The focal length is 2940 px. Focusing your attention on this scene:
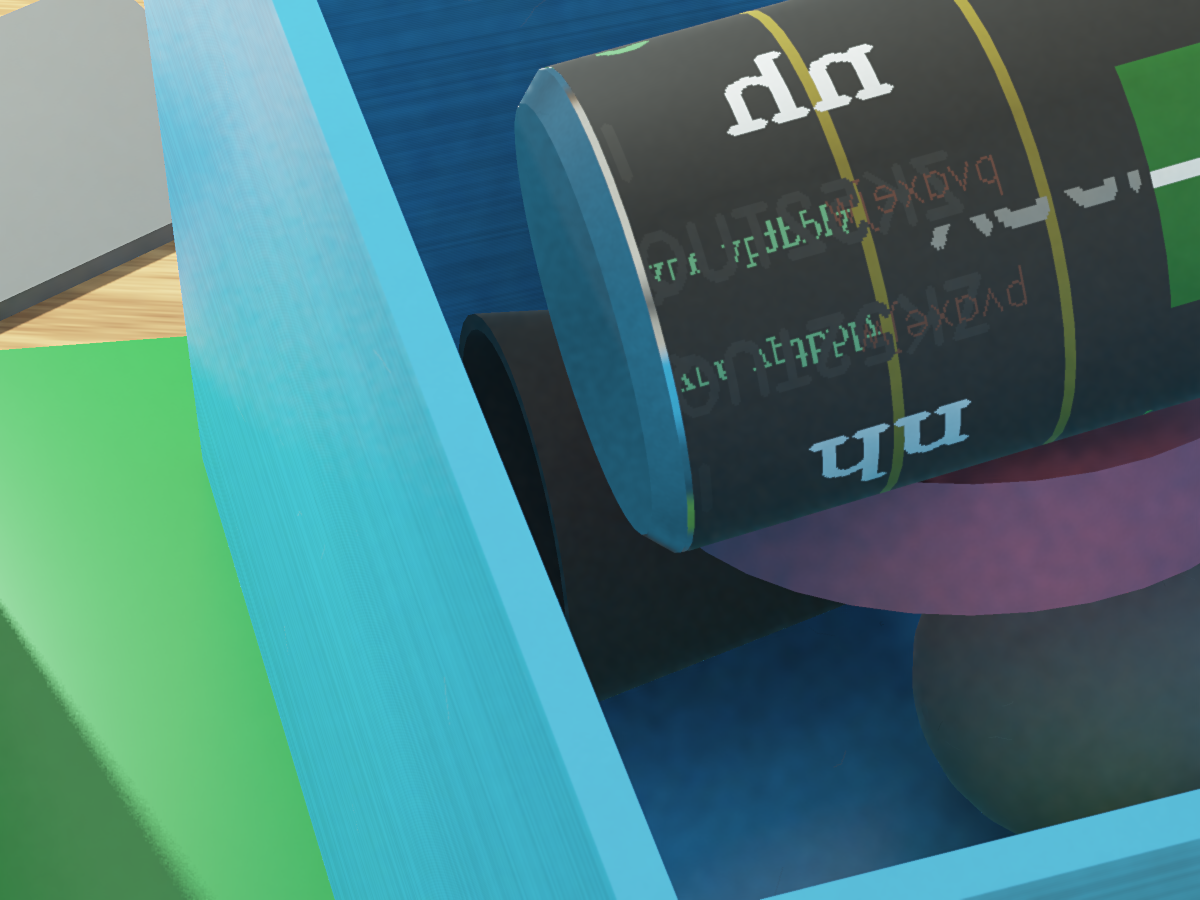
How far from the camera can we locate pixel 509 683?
31.1 cm

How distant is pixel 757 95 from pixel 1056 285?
0.049 metres

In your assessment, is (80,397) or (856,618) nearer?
(856,618)

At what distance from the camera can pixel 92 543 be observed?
24.10 inches

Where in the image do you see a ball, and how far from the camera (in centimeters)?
(1065,704), 50.9 centimeters

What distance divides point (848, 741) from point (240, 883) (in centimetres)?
12.0

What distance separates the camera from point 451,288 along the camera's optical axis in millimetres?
610

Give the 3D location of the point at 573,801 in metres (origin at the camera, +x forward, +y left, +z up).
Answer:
(0.289, 0.003, -0.035)

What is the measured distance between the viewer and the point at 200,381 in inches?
23.44

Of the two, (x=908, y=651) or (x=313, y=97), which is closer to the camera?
(x=313, y=97)

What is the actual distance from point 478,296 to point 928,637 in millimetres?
135

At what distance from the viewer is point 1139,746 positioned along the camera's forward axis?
51.0cm

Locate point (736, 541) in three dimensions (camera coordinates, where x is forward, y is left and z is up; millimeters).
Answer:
(475, -22, -15)

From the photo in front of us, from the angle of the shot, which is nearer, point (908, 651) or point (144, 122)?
point (908, 651)

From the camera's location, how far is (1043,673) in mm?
511

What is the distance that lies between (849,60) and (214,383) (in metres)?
0.195

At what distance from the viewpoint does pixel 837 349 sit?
403 mm

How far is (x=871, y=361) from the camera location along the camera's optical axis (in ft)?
1.329
